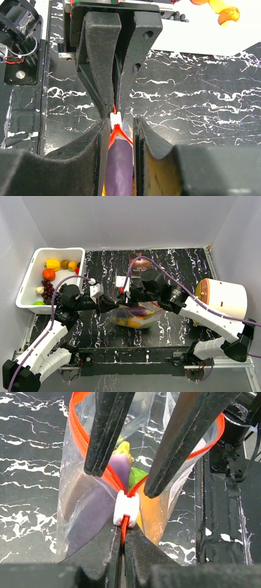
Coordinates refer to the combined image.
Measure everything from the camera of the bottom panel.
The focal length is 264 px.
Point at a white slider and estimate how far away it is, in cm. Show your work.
Pixel: (126, 510)
Edge pixels: (115, 507), (139, 510)
Size in the image = sqrt((139 - 115)^2 + (510 - 507)^2) = 24 px
Physical size ≈ 1.1 cm
Distance from the camera = focal length * physical size / size in the image = 264 * 1.1 / 24 = 12.1 cm
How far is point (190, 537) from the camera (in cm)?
41.1
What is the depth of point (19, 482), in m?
0.436
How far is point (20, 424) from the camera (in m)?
0.512
